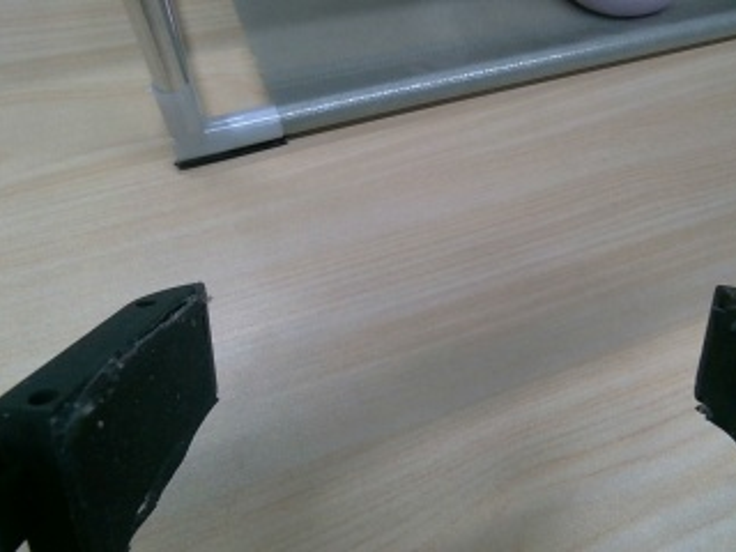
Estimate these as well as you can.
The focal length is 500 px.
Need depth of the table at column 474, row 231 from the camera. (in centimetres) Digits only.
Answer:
15.9
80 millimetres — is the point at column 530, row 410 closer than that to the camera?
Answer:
No
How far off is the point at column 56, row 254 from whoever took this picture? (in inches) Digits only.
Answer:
6.2
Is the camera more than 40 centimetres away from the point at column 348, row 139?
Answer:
No
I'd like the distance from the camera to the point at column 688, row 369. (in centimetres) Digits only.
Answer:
13.2
